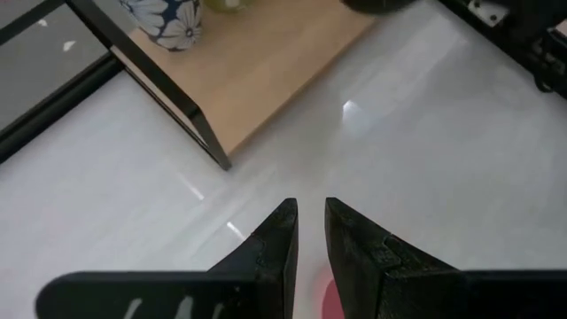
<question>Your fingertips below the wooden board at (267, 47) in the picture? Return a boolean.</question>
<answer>true</answer>
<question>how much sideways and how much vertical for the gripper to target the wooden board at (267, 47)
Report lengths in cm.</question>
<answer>3.4 cm to the left, 6.8 cm up</answer>
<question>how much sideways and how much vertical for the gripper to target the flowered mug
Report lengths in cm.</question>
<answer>12.7 cm to the left, 9.3 cm up</answer>
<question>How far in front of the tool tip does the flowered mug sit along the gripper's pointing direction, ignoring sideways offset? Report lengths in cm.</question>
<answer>21.6 cm</answer>
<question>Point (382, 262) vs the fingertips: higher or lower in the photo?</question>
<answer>lower</answer>
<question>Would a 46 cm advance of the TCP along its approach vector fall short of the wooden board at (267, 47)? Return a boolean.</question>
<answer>false</answer>
